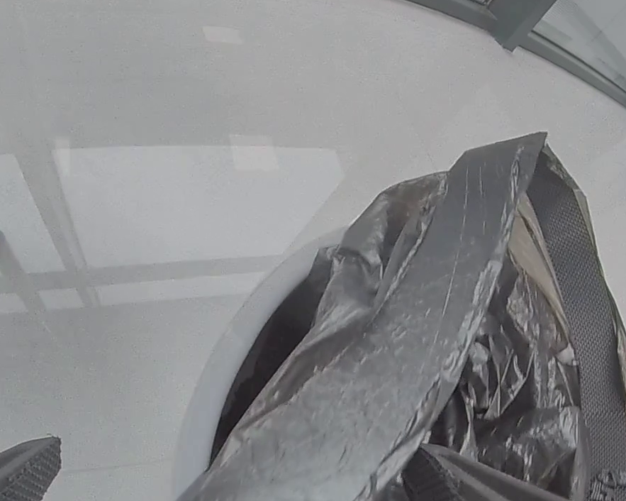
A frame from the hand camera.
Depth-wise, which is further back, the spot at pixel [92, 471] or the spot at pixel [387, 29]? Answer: The spot at pixel [387, 29].
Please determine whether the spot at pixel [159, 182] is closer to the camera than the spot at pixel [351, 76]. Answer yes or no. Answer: Yes.
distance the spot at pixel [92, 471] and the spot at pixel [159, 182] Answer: 31.5 centimeters.
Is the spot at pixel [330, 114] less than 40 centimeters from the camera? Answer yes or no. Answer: No.
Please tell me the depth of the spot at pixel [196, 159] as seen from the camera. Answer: 43.3 centimeters.
